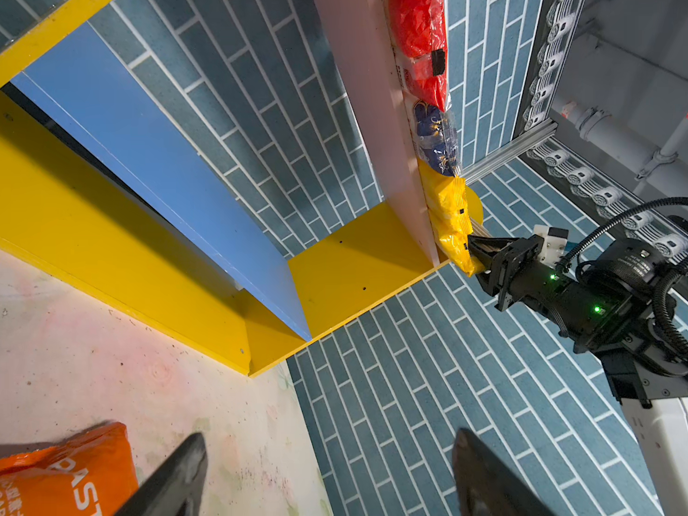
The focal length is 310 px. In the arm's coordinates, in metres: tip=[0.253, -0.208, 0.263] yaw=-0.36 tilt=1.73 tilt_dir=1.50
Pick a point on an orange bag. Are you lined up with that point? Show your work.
Orange bag: at (73, 477)
Going straight down, the gripper lands: below the image
Error right in the image ≈ 0.009 m
Error up in the image ≈ 0.119 m
Image right, in the arm's axes = (cos(yaw), sin(yaw)) = (cos(-0.36), sin(-0.36)) = (0.936, -0.352)
Image up, in the arm's axes = (-sin(yaw), cos(yaw)) = (0.352, 0.936)
Move = error right × image right + error up × image up = 0.009 × (0.936, -0.352) + 0.119 × (0.352, 0.936) = (0.050, 0.108) m
New position = tip + move = (0.253, -0.208) + (0.050, 0.108) = (0.303, -0.100) m
Length of the move = √(0.050² + 0.108²) = 0.119 m
Lined up (within 0.02 m)? 0.119 ≥ 0.02, so no
